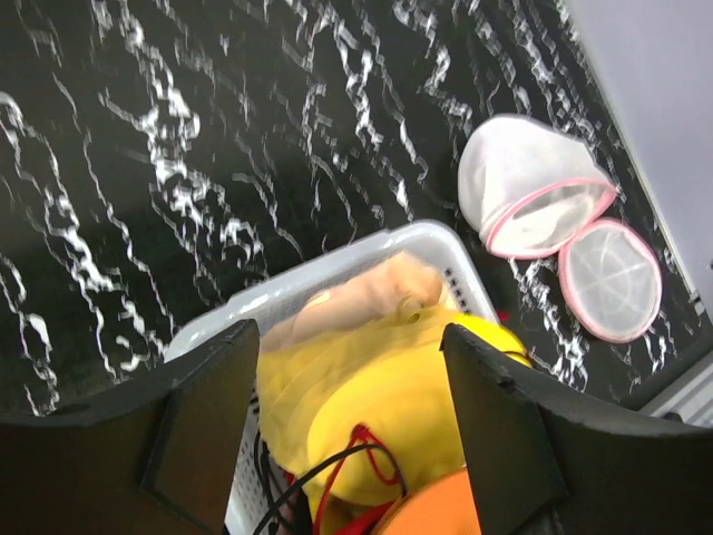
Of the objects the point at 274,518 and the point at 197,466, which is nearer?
the point at 197,466

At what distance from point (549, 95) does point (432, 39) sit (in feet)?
0.62

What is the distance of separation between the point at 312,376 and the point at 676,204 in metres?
0.67

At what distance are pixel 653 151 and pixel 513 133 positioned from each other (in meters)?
0.31

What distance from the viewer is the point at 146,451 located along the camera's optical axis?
0.224 ft

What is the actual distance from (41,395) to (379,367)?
0.29 m

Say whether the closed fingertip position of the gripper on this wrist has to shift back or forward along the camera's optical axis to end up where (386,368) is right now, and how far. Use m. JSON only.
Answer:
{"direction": "forward", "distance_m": 0.124}

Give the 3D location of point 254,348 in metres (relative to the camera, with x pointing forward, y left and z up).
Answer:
(0.140, 0.033, -0.025)

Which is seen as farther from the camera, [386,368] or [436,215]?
[436,215]

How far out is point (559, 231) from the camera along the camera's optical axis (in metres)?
0.51

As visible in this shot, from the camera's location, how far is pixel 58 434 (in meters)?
0.05

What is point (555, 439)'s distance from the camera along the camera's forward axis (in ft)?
0.22

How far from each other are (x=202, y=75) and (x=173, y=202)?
13.7cm

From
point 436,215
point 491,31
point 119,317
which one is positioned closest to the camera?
point 119,317

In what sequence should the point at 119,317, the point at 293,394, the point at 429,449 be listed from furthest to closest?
the point at 119,317 > the point at 429,449 > the point at 293,394

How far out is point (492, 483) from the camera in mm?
96

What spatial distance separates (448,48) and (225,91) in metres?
0.29

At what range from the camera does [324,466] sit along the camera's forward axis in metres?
0.28

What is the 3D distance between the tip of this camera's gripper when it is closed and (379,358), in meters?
0.13

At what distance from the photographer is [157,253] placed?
15.77 inches

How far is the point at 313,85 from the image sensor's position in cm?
47.9

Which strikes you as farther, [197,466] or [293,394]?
[293,394]

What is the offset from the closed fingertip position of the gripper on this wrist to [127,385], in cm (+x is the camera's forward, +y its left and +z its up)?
(-6.2, 4.5, -0.4)

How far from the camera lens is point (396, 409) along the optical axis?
1.031ft

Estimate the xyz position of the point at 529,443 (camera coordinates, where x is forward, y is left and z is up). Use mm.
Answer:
(77, -31, -31)

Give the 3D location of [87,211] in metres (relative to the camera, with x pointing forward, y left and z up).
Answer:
(0.385, 0.242, 0.054)

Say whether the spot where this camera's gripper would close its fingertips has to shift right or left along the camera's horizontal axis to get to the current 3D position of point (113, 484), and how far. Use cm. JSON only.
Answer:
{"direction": "left", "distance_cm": 3.2}
